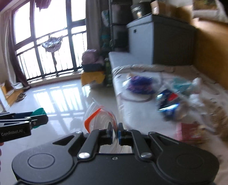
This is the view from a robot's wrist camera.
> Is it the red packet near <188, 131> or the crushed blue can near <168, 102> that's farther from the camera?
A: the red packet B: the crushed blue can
B
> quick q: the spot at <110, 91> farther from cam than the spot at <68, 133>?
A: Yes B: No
A
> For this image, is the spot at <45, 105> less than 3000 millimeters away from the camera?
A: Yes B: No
A
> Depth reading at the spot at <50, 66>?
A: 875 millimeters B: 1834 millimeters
B
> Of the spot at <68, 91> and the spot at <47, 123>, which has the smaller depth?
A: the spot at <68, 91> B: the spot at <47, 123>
B
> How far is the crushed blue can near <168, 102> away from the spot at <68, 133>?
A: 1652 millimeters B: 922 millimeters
B
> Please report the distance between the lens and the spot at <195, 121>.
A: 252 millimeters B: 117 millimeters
A
